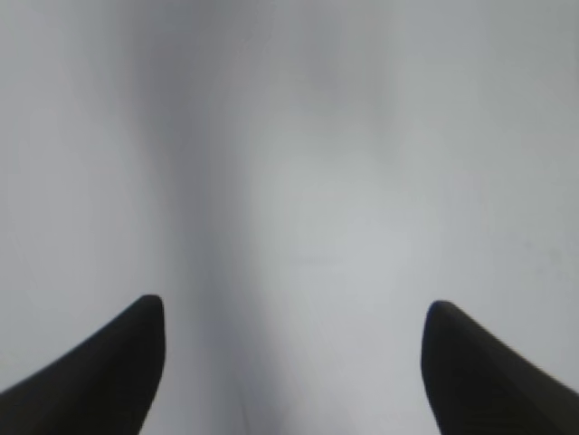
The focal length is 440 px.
How far off is the point at [509, 405] from whoever took this picture? [inches] 3.1 inches.
From the camera's point of view, is the point at [286, 262] more than 5 inches away? Answer yes or no. Yes.
Quick one: depth of the point at [327, 138]? [inches] 11.2 inches.
Taking depth into account, what's the distance between the point at [509, 405] and the point at [291, 359]? [inches] 10.0 inches.
Is the point at [330, 159] or is the point at [560, 410] the farther one from the camera? The point at [330, 159].
What depth does the camera see the point at [291, 359] at? [inches] 12.5 inches.
